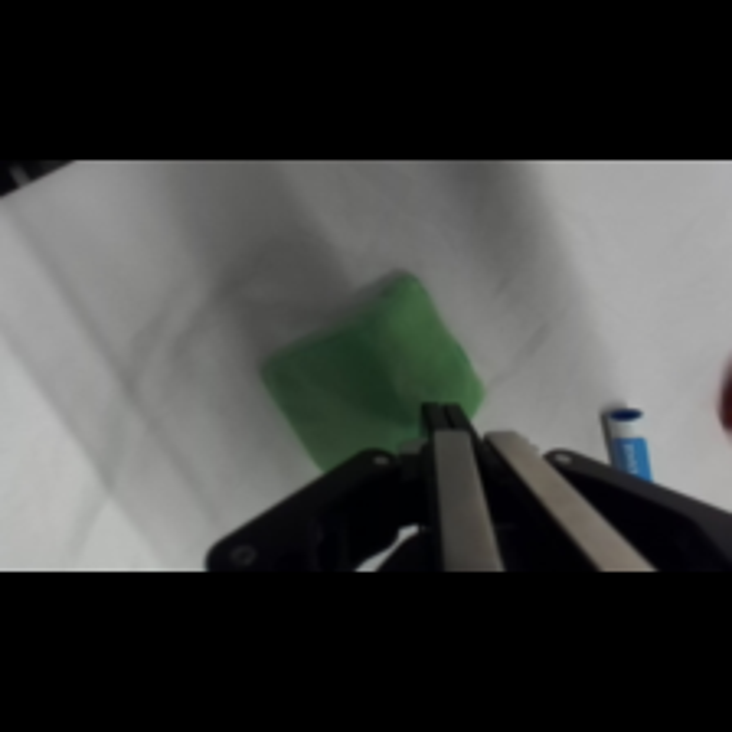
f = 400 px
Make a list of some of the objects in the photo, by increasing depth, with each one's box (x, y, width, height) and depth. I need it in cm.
green cloth: [261, 278, 223, 193]; 19.6 cm
blue and white marker: [605, 408, 49, 72]; 23.0 cm

